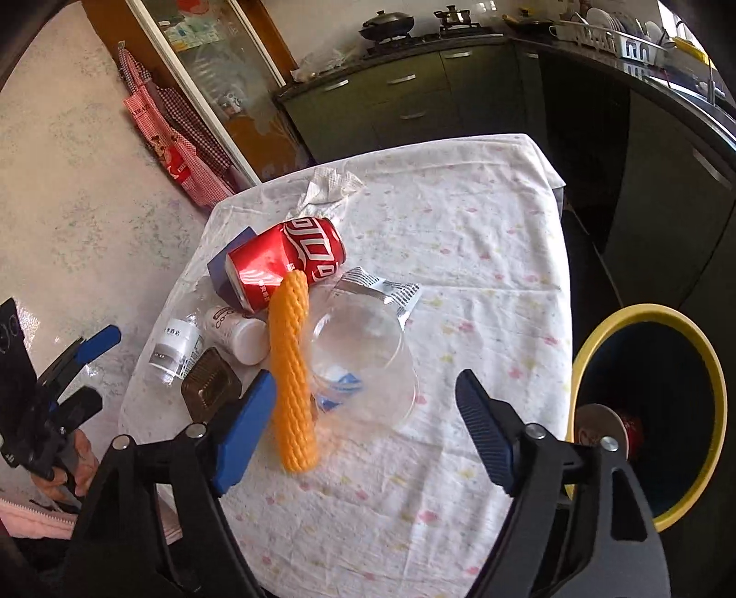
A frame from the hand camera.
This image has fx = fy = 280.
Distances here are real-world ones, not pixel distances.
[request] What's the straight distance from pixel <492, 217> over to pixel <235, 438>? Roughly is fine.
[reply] 0.29 m.
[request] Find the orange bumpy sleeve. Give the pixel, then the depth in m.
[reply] <292, 373>, 0.17 m
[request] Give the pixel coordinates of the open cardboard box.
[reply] Not in frame.
